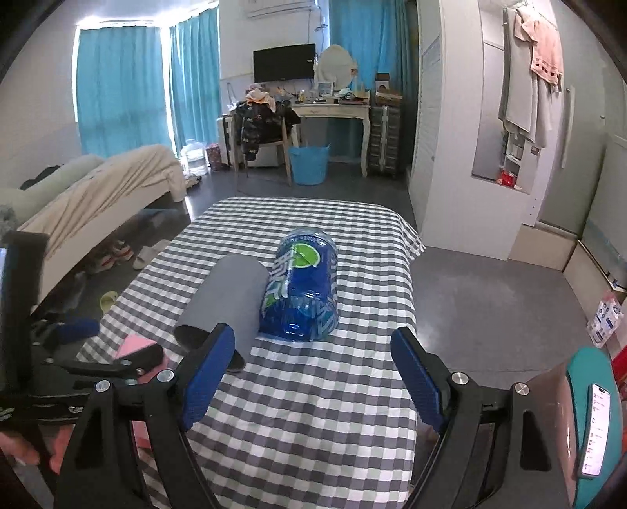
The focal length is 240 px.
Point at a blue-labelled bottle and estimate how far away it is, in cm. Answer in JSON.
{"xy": [299, 306], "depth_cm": 19.5}
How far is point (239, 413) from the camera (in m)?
0.170
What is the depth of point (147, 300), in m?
0.273
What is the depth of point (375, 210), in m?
0.446
